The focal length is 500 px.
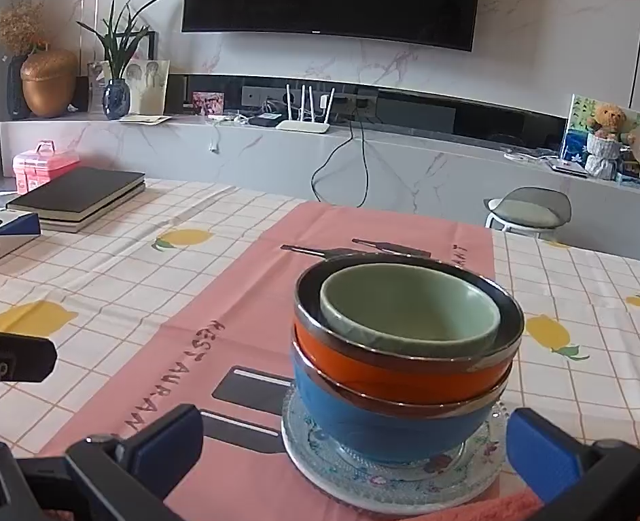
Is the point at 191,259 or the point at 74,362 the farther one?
the point at 191,259

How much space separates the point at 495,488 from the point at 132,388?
0.263 meters

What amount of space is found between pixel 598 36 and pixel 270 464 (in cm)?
200.9

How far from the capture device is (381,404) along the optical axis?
23.0 cm

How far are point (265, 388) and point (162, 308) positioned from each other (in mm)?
153

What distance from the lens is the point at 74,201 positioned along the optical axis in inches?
25.85

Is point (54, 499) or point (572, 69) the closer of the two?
point (54, 499)

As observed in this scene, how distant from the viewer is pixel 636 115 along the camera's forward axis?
66.38 inches

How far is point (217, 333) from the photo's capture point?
1.407 ft

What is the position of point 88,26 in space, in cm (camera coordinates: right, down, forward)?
(-114.2, -114.6, 212.3)

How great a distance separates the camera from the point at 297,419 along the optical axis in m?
0.305

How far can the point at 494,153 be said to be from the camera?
6.038 ft

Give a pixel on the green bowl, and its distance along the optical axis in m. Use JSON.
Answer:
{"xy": [409, 313], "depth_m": 0.299}

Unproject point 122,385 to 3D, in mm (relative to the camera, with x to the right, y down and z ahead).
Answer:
(-150, 91, 356)

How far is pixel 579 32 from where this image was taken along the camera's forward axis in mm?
1655

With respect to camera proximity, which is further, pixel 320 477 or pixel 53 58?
pixel 53 58

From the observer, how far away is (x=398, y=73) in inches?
75.45

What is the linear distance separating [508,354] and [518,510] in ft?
0.272
